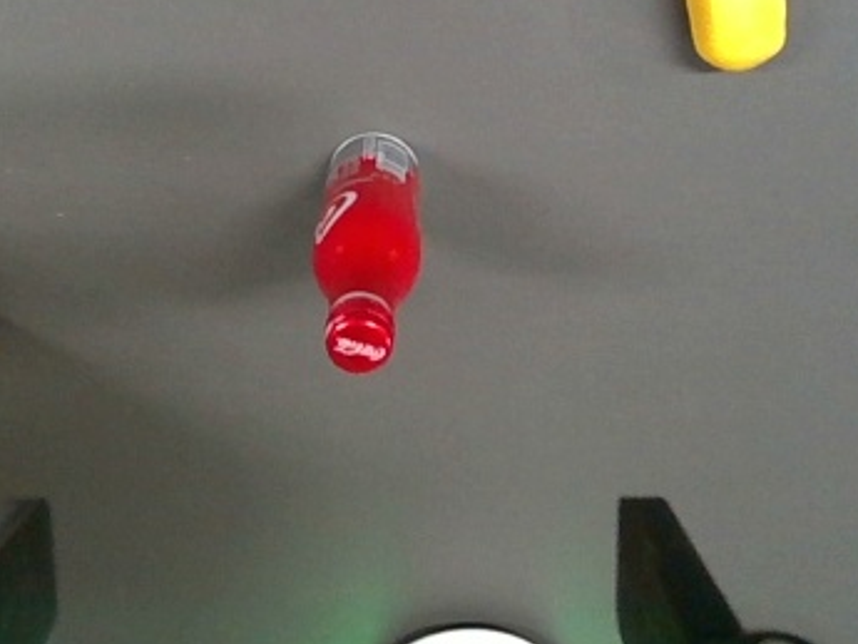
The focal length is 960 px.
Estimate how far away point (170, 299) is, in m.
0.592
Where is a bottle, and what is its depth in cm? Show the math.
Pixel: (369, 237)
Opposite edges: (314, 252), (419, 252)
Apparent span = 419 - 314 = 105 px
Physical span ≈ 4.9 cm
Depth = focal length * physical span / apparent span = 960 * 4.9 / 105 = 44.8 cm
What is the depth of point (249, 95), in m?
0.542
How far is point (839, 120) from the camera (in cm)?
54.1
